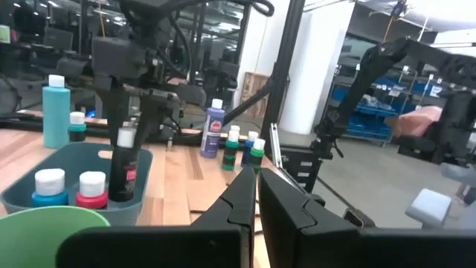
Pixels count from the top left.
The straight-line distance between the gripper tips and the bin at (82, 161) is forty-three centimetres.
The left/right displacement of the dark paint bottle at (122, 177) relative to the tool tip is seventeen centimetres to the left.
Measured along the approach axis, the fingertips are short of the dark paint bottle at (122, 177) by nineteen centimetres.
